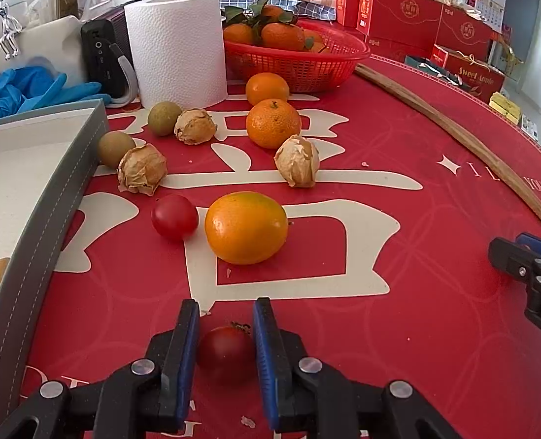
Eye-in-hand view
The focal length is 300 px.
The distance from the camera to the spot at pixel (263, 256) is 13cm.
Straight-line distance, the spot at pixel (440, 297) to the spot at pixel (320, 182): 10cm.
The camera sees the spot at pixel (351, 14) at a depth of 123cm.
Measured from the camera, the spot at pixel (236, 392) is 10cm away.
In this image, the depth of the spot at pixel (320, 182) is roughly 19cm.
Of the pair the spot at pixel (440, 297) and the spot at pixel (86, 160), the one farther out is the spot at pixel (86, 160).
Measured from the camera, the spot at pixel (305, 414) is 7cm away.
